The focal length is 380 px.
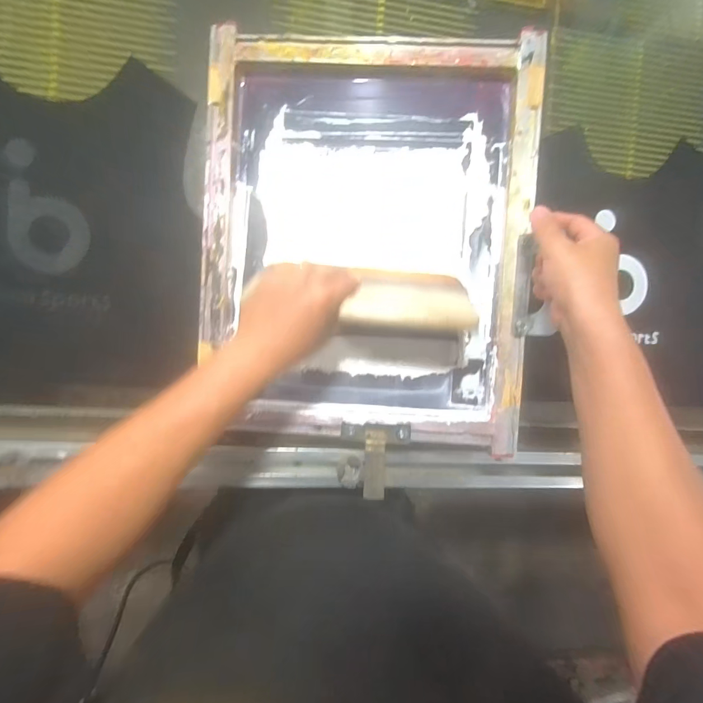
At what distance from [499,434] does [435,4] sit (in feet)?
1.930

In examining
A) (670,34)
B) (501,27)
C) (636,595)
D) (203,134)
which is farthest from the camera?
(670,34)

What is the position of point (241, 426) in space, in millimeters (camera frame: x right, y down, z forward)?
(-135, 93, 463)

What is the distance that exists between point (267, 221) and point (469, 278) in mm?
268

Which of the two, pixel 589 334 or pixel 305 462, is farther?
pixel 305 462

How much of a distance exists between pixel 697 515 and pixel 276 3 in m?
0.707

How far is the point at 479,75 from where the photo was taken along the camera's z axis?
453mm

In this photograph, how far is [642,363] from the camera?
12.49 inches

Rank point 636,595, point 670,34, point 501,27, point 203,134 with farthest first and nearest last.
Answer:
point 670,34
point 501,27
point 203,134
point 636,595

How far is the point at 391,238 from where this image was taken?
1.599 feet

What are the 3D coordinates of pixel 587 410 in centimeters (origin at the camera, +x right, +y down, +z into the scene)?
(21.3, 5.3, 34.0)

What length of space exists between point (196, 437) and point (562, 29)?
73.2 cm

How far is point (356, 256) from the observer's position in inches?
19.30

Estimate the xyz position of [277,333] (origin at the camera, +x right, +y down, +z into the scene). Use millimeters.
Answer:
(-67, -16, 338)

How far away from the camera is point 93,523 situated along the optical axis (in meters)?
0.252

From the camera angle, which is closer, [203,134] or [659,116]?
[203,134]

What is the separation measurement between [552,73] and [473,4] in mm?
148

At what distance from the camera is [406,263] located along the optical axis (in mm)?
487

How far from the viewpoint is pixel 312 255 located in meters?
0.488

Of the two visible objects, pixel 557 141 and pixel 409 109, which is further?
pixel 557 141

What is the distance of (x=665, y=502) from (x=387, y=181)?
432 millimetres

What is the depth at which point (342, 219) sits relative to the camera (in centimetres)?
48.6

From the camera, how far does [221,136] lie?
0.461 m
